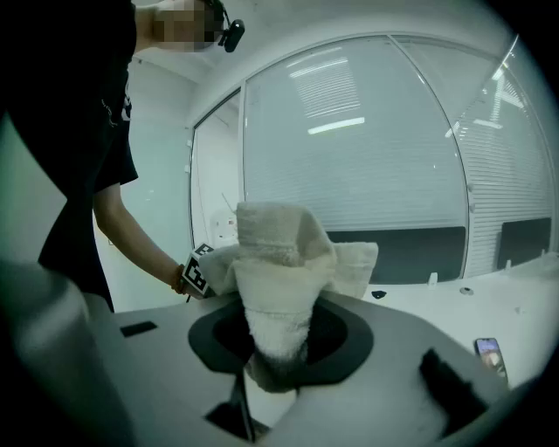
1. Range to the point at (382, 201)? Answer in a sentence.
I'd estimate 514 millimetres.
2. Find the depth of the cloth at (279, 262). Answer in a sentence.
The cloth at (279, 262) sits about 78 millimetres away.
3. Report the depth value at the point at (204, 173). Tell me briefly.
1559 millimetres or so.
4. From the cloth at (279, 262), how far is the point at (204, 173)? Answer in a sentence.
I get 1920 millimetres.
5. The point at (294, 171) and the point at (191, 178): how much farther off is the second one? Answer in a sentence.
I'd say 711 millimetres.
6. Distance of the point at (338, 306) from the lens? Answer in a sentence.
The depth is 69 millimetres.
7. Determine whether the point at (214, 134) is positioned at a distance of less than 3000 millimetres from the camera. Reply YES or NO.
YES
